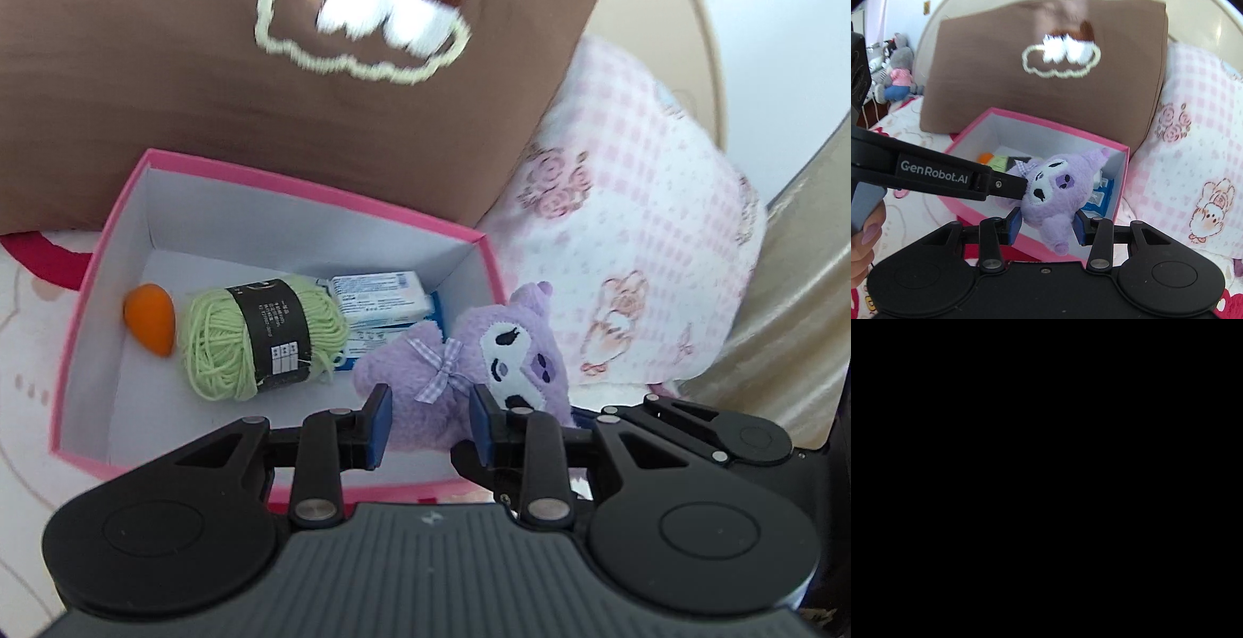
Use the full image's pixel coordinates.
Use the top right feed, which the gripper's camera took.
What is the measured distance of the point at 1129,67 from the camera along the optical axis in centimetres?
24.4

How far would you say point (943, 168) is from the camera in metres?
0.075

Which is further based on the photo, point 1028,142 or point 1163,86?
point 1028,142

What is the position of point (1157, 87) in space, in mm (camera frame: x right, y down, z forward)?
(200, -146, 254)

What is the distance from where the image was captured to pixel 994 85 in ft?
1.146

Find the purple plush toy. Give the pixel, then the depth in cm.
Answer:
(1054, 194), 12.7 cm

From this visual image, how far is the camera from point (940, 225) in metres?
0.304

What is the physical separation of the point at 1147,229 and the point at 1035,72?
1.055ft

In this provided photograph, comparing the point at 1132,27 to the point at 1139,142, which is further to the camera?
the point at 1139,142

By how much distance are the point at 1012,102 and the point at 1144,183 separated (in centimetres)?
29.6

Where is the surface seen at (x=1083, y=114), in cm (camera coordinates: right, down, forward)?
(6.9, -10.1, 31.4)

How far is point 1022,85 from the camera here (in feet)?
1.081

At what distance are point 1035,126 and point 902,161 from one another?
300 mm

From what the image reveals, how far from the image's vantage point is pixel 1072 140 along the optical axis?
328mm

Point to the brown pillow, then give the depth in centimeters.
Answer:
(1047,80), 30.8 centimeters

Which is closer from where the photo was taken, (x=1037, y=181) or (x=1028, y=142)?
(x=1037, y=181)

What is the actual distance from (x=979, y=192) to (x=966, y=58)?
0.412m

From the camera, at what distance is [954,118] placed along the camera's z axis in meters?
0.422

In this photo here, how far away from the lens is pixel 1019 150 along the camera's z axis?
1.375ft
